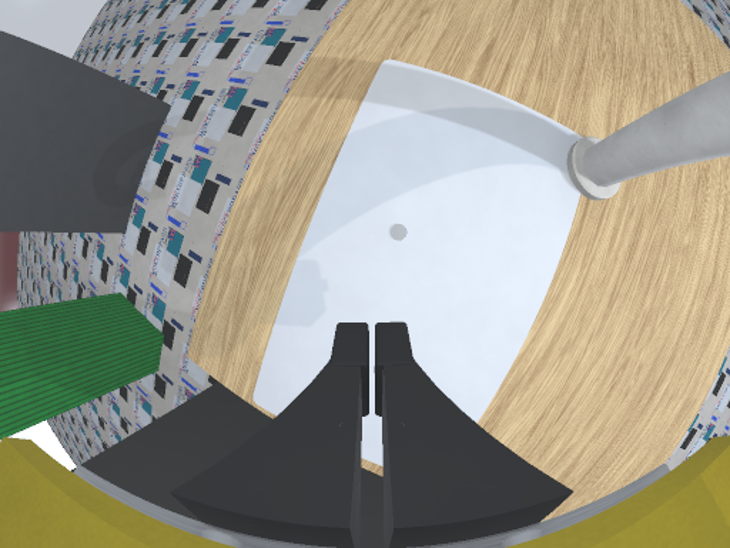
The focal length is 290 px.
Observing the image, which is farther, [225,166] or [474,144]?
[225,166]

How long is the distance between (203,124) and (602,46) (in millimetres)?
1461

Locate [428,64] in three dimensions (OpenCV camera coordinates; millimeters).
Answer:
(92, -302, 341)

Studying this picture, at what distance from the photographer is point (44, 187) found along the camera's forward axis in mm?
659

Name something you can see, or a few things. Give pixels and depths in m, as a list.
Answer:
- coin (398,231): 0.366 m

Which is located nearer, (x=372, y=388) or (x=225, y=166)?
(x=372, y=388)

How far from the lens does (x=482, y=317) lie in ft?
1.165

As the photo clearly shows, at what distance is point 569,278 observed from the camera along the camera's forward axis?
328 millimetres

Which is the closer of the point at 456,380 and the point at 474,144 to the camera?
the point at 474,144

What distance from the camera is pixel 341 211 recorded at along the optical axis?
14.99 inches

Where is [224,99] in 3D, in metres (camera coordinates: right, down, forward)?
(-0.645, -0.802, 1.068)

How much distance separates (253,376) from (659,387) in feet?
2.327

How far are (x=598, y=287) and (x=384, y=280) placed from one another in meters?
0.308

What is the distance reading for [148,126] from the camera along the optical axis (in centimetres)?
107.1

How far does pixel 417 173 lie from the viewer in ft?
1.175

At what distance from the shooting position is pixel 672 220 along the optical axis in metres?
0.279

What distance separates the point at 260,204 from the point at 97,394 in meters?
1.293

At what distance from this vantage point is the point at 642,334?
304 mm
